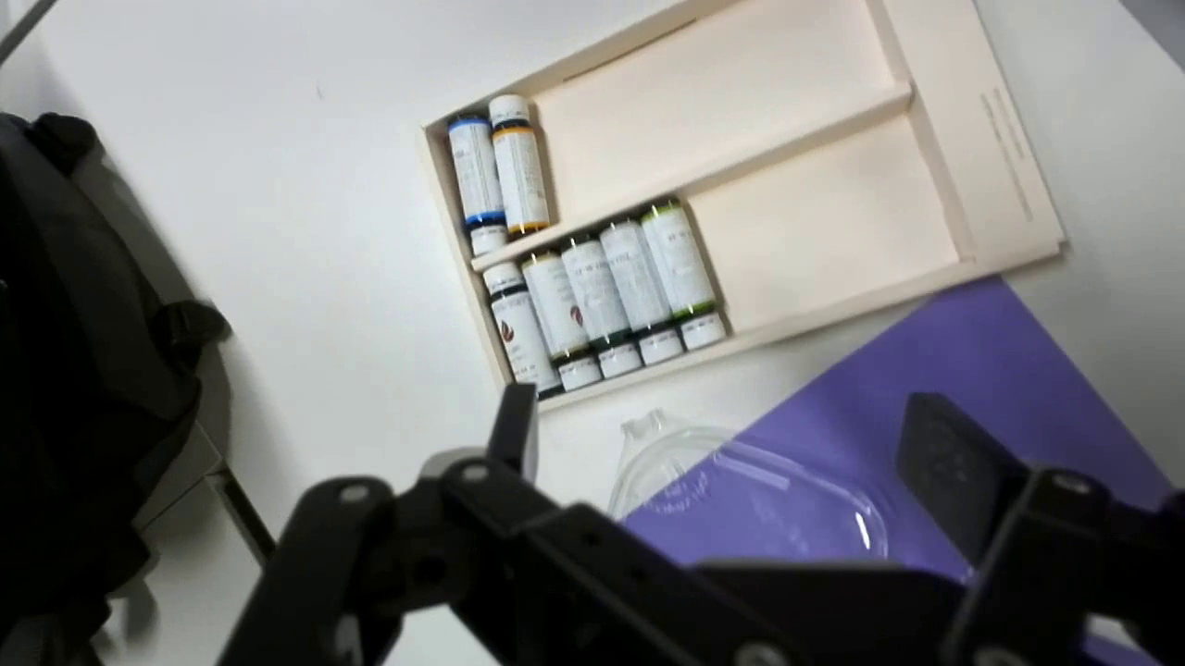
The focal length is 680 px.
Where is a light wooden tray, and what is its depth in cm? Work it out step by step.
Location: (808, 112)
Edges: (455, 256), (1005, 85)
Size in the image = √((1005 − 455)² + (256 − 85)²) = 576 px
True size ≈ 28.6 cm
Depth = focal length × true size ÷ size in the image = 680 × 28.6 ÷ 576 = 33.8 cm
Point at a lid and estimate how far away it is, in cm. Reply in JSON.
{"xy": [507, 107], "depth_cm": 38.4}
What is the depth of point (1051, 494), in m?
0.11
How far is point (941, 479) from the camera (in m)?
0.14
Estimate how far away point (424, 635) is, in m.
0.43
